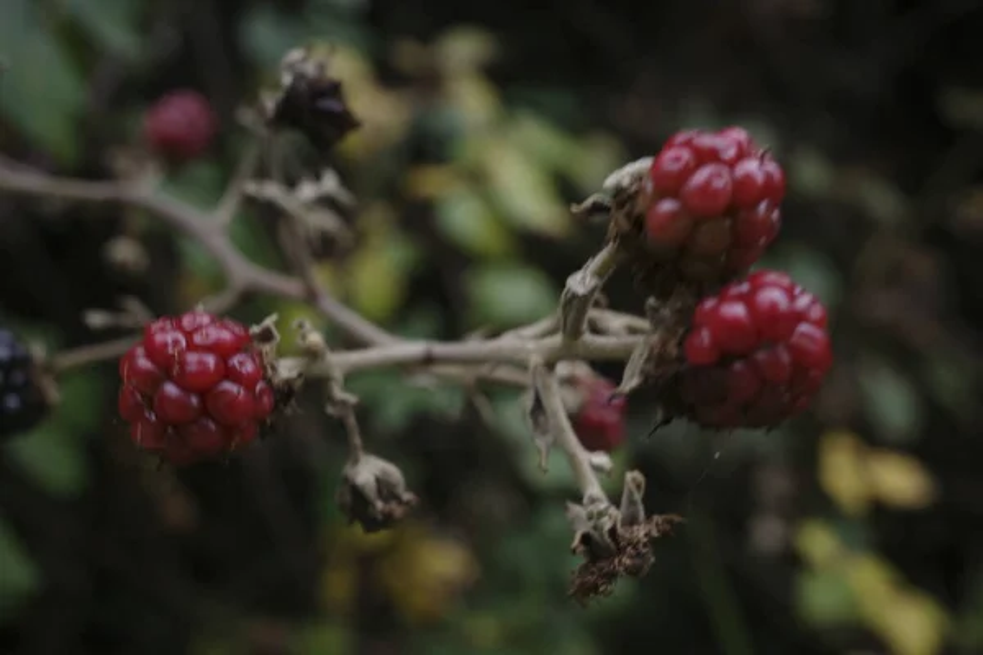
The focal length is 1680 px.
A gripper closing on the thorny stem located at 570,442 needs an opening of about 0.2 cm.
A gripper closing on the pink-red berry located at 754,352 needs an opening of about 1.6 cm.
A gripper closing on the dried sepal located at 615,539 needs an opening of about 1.0 cm.
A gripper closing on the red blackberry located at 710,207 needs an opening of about 1.3 cm.
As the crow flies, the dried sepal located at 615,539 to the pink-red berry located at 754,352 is 2.2 cm.
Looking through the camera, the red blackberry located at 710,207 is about 15.2 cm away.
